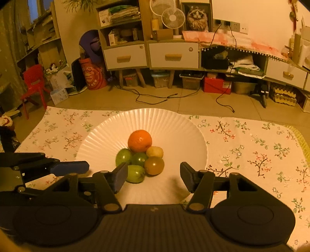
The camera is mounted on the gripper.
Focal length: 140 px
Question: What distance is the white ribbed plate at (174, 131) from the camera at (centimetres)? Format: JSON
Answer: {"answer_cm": 25.4}

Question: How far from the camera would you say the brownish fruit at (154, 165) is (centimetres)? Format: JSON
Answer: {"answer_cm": 20.3}

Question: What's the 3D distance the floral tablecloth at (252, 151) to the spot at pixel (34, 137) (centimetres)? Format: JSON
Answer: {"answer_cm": 56.8}

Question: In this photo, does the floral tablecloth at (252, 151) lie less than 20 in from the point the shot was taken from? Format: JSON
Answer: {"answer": true}

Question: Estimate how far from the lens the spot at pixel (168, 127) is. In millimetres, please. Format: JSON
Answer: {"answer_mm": 264}

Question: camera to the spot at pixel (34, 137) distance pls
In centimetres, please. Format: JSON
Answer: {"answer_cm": 33.5}

